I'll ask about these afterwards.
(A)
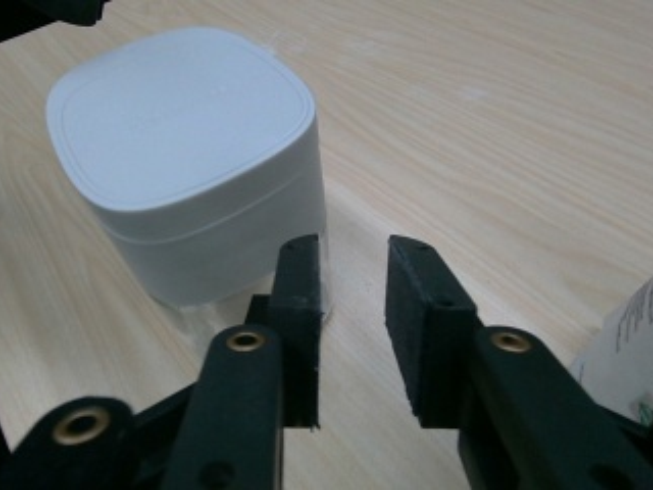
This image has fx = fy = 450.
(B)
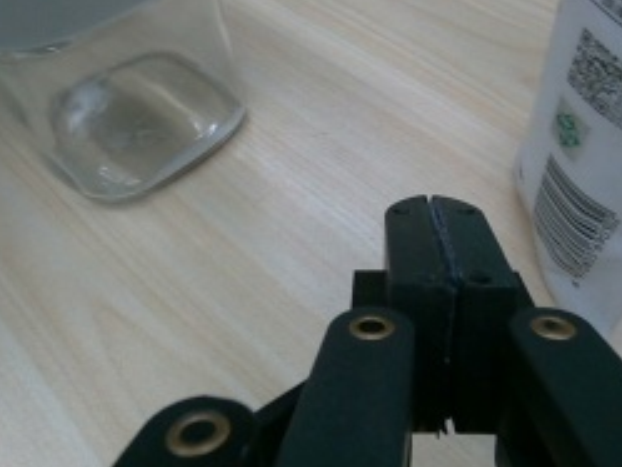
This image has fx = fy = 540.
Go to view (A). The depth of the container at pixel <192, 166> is 5 in.
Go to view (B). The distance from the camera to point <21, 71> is 6 in.
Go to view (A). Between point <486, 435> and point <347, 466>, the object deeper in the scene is point <347, 466>.
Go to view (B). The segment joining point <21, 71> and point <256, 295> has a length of 4 in.
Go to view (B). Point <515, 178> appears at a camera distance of 7 in.
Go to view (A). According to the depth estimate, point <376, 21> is 15 in from the camera.
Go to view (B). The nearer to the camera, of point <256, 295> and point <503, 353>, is point <503, 353>.
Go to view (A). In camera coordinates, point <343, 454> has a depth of 7 in.
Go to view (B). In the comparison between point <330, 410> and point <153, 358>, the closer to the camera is point <330, 410>.
